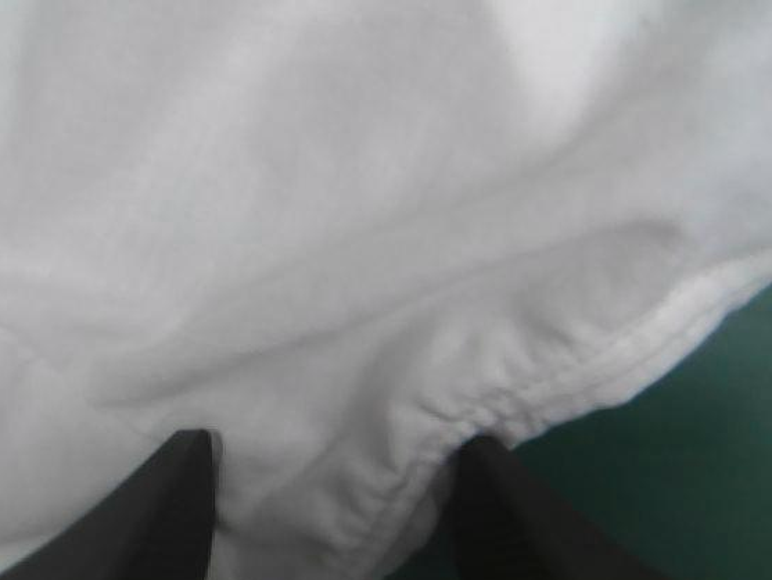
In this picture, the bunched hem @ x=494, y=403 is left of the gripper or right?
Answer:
right
